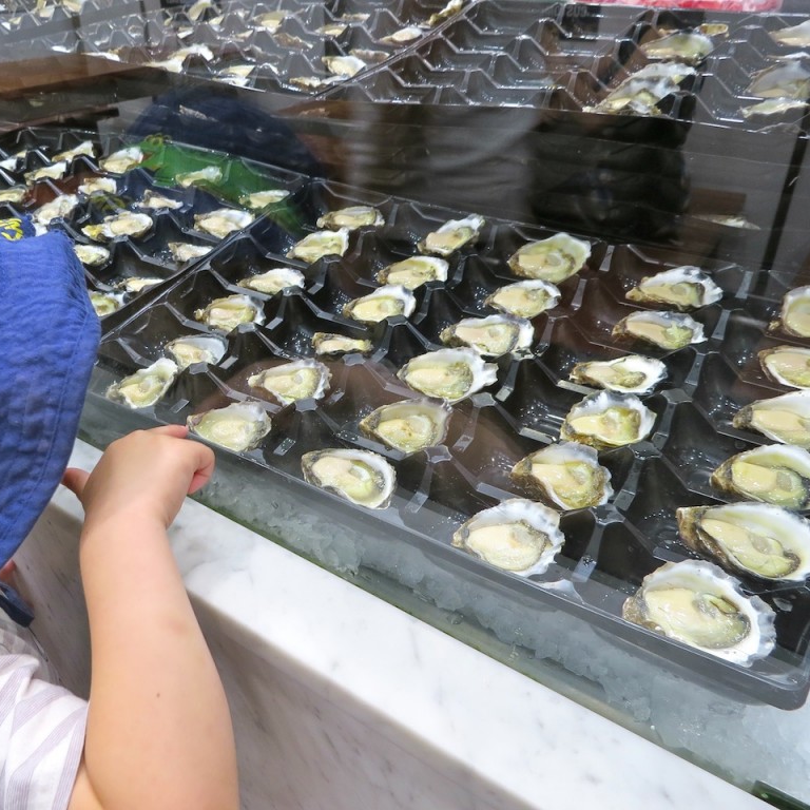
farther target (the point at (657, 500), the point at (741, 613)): the point at (657, 500)
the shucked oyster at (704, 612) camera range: 19.0 inches
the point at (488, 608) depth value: 19.3 inches
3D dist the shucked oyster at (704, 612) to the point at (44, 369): 13.9 inches
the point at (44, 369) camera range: 19.9 inches
